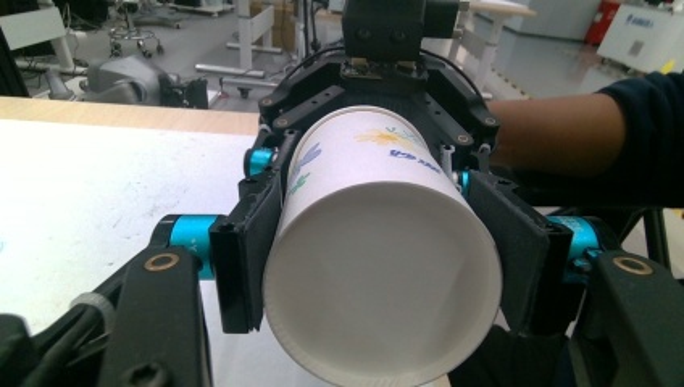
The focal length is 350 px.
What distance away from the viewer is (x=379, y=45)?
186mm

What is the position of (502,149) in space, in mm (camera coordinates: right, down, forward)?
(141, -39, 308)

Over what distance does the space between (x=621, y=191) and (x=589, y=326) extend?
1.126 ft

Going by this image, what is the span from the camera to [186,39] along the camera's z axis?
328.8cm

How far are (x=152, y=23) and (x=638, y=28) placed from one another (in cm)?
510.0

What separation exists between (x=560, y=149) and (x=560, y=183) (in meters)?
0.047

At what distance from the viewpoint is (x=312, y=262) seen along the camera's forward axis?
0.254 feet

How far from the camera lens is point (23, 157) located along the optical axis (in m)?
0.359

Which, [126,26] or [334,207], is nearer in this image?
[334,207]

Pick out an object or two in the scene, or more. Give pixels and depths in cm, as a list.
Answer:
- paper cup (379, 258): 7.7 cm

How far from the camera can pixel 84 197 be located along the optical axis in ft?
1.040

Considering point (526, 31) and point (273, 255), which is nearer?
point (273, 255)

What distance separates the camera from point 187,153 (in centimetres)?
40.0

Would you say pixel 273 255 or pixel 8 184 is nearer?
pixel 273 255

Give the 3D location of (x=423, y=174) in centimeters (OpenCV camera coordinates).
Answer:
(1.8, -0.4, 7.8)

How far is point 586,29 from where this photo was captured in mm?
4698

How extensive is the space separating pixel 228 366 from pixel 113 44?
336.2 cm

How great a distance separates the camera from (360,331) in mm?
81
